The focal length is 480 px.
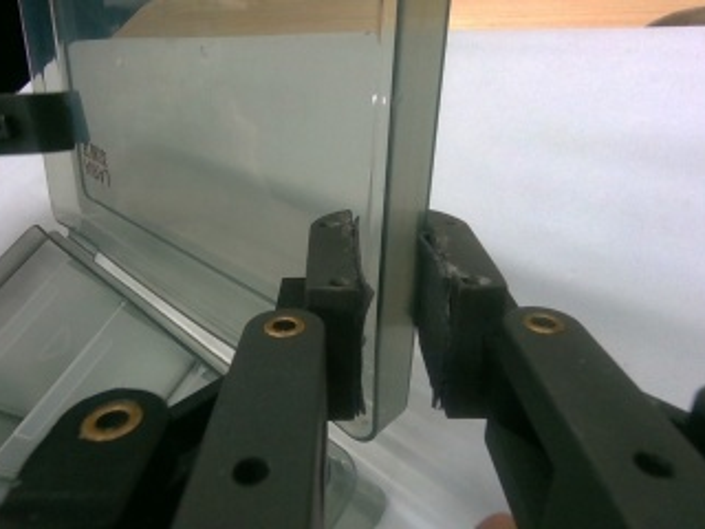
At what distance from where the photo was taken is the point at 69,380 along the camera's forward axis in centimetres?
14.9

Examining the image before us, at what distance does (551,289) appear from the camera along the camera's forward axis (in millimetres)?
147

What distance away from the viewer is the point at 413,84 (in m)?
0.084

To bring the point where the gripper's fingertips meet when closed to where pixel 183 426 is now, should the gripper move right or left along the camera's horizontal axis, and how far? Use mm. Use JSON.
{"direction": "left", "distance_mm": 30}

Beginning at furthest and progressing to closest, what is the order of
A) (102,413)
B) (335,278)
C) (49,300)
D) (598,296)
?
(49,300) > (598,296) > (335,278) > (102,413)

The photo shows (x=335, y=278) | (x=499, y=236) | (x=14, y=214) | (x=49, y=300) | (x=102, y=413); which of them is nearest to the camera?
(x=102, y=413)

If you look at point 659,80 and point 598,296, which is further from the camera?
point 659,80

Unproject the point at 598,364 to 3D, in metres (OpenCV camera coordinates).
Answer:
(0.031, 0.013, 0.061)

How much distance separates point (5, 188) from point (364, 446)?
361 mm

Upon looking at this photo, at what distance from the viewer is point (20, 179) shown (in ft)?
1.168

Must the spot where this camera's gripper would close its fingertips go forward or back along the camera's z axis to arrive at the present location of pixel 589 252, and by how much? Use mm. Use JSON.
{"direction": "forward", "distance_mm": 36}

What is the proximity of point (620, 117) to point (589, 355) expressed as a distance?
0.141 meters

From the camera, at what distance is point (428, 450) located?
0.136 meters

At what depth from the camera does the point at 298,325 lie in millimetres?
72

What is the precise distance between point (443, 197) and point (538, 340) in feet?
0.403

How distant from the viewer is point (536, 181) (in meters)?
0.171

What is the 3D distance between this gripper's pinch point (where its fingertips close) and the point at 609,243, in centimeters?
8.0

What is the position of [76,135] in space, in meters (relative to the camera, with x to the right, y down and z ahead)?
(-0.119, -0.056, 0.205)

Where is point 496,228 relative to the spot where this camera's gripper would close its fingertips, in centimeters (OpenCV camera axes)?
(4.2, -1.9, 5.4)

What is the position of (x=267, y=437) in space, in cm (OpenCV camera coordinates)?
(-0.9, 1.8, 5.0)

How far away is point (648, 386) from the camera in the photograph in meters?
0.122

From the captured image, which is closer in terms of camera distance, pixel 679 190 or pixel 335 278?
pixel 335 278

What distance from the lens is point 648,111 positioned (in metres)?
0.168

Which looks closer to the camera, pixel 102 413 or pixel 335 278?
pixel 102 413

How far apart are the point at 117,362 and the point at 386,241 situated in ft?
0.381

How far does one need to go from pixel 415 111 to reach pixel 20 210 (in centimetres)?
34.0
